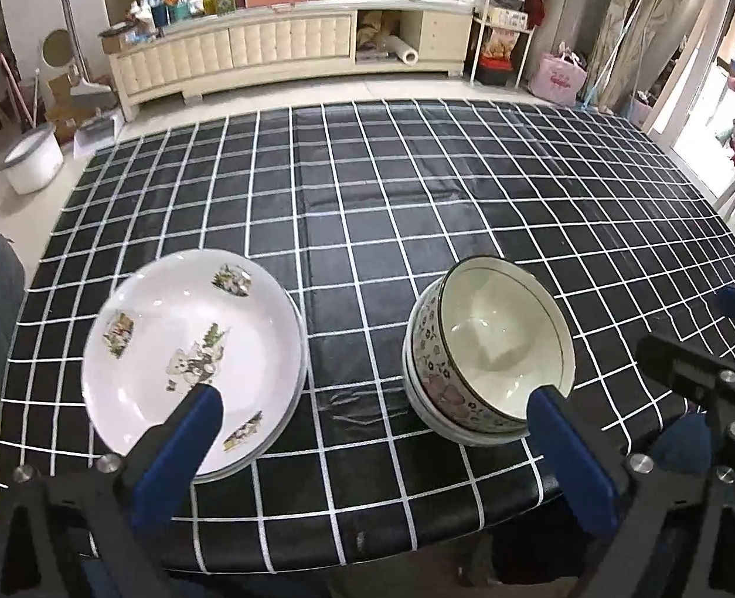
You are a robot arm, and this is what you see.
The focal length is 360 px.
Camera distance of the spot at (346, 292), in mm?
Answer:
Somewhere near 315 mm.
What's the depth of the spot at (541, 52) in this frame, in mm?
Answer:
The depth is 1408 mm.
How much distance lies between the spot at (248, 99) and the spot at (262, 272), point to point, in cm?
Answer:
144.7 cm
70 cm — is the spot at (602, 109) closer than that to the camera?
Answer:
No
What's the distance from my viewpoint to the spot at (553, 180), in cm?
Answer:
43.1 cm or so.
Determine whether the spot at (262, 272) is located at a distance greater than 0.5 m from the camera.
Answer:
No
